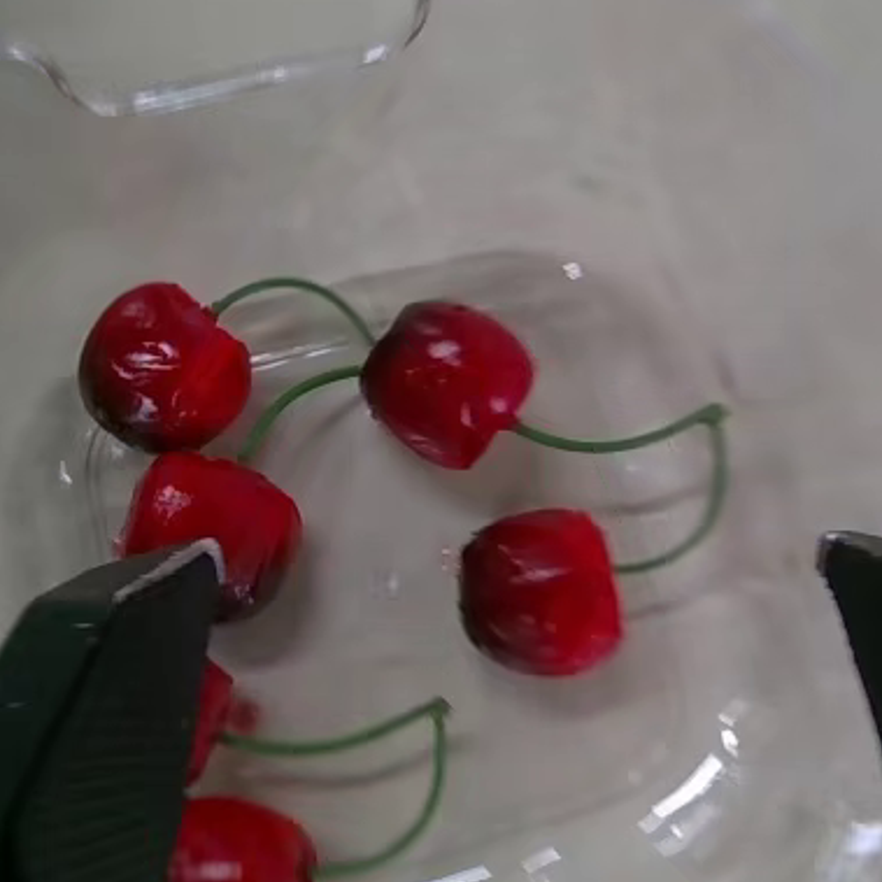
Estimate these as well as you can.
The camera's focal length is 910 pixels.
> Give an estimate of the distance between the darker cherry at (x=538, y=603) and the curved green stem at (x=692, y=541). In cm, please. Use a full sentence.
The Euclidean distance from the darker cherry at (x=538, y=603) to the curved green stem at (x=692, y=541) measures 4.1 centimeters.
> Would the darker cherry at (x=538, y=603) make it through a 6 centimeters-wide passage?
Yes
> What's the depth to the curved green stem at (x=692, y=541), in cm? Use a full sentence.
The camera is separated from the curved green stem at (x=692, y=541) by 18.3 centimeters.
